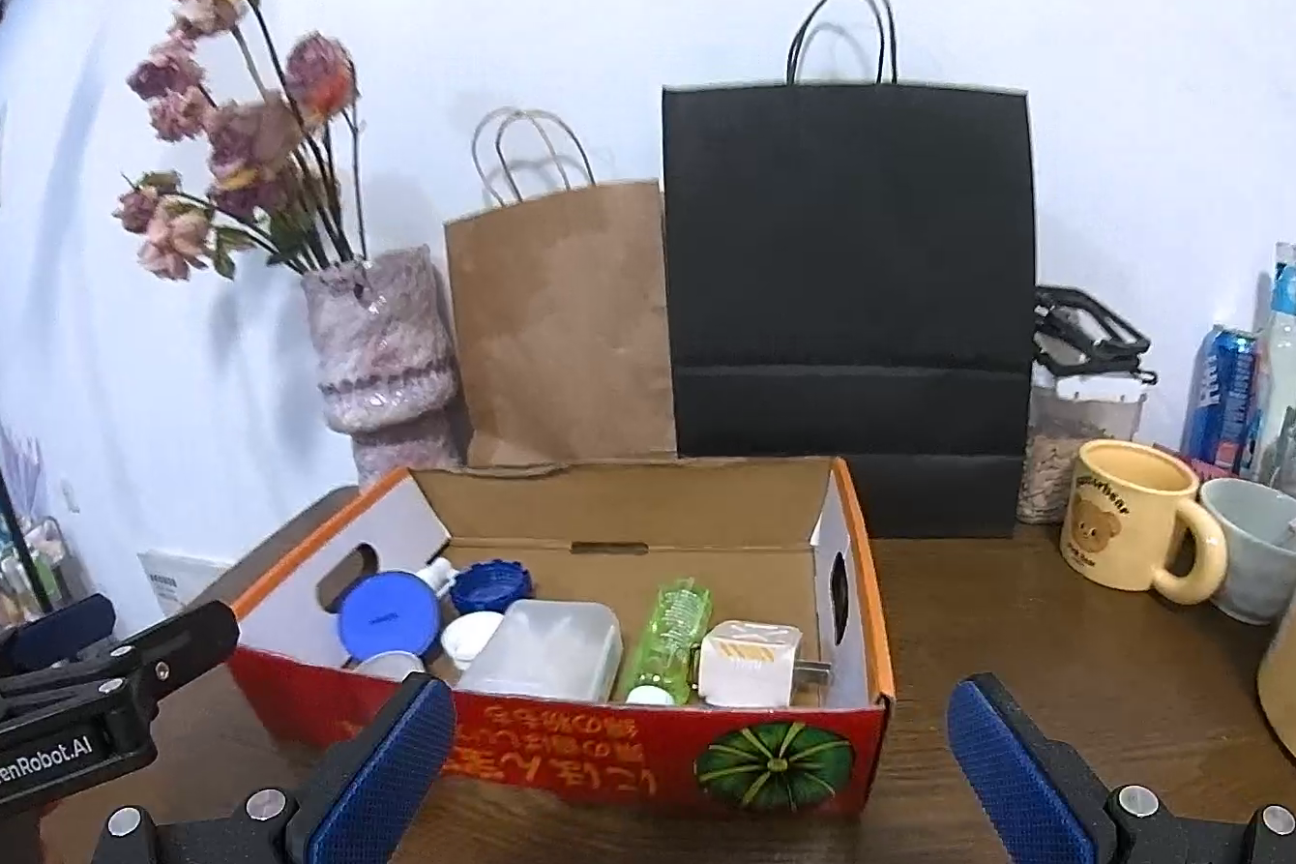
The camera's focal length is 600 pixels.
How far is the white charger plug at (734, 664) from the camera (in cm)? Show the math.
Physical span ≈ 4.3 cm
Endpoints: (698, 661), (794, 669)
Span in the image = √((794 - 698)² + (669 - 661)²) = 96 px
Distance from the camera = focal length × physical span / span in the image = 600 × 4.3 / 96 = 26.9 cm
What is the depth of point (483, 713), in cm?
20.2
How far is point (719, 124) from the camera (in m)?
0.33
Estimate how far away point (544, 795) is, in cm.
23.2
